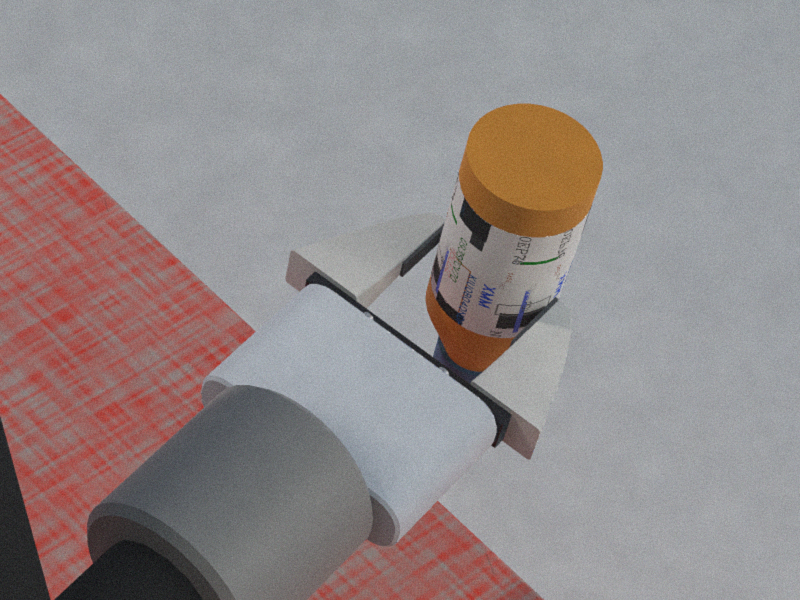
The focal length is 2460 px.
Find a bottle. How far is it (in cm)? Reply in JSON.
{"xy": [509, 231], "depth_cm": 85.3}
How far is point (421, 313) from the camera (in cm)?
216.5
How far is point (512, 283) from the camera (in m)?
0.875
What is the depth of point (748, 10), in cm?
245.6
